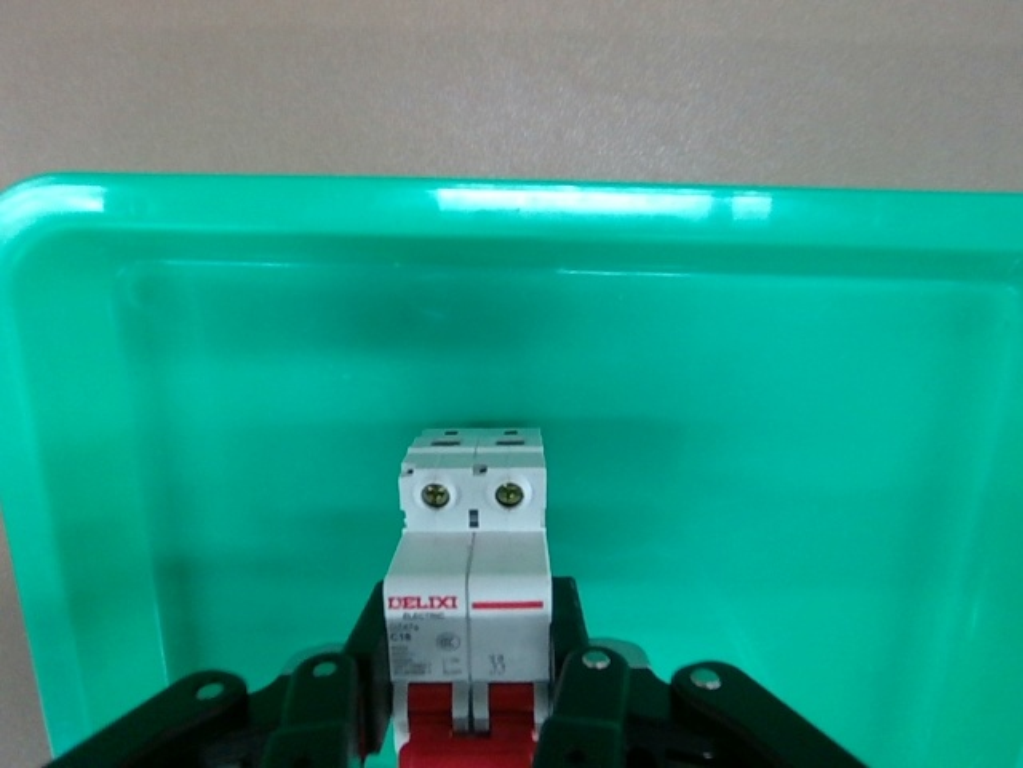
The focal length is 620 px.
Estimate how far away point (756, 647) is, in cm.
22.2
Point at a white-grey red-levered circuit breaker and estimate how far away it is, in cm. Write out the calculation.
Position in the image: (467, 584)
Endpoints: (384, 598), (550, 598)
Apparent span = 550 - 384 = 166 px
Physical span ~ 3.6 cm
Depth = focal length * physical span / apparent span = 620 * 3.6 / 166 = 13.4 cm
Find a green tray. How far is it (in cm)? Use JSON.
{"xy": [769, 383], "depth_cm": 19.6}
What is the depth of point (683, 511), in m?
0.21
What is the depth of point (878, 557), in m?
0.21
